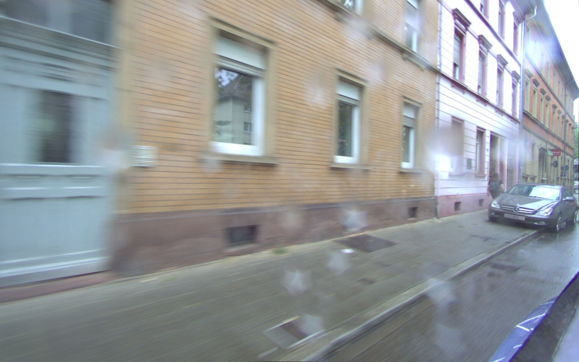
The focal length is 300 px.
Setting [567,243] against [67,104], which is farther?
[567,243]

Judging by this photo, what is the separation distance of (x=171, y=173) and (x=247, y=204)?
134 cm

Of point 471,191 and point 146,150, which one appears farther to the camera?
point 471,191

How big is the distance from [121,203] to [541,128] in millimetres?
27990

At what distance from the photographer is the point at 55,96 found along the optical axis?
136 inches

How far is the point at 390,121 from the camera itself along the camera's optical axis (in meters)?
7.89

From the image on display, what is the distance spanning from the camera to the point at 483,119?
42.6 feet

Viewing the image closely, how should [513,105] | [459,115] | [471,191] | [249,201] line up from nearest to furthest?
[249,201]
[459,115]
[471,191]
[513,105]

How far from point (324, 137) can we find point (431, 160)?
17.1 feet

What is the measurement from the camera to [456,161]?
11.6 metres

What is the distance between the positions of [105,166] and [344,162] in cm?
480

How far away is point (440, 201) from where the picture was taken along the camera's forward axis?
382 inches

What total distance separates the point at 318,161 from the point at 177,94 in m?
2.97

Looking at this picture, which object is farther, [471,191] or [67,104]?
[471,191]

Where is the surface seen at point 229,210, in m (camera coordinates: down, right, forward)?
(0.49, -0.87, 4.66)

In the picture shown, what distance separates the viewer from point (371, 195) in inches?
288

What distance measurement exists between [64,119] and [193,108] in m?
1.52

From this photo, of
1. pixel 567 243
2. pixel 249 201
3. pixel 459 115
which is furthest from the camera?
pixel 459 115

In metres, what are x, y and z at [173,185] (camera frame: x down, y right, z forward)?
(0.10, -1.55, 4.13)

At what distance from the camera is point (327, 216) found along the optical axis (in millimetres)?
6096

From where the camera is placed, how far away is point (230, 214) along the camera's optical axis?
4.59m

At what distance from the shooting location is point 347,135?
296 inches

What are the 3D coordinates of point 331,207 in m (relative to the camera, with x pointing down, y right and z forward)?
(0.61, 0.95, 6.20)
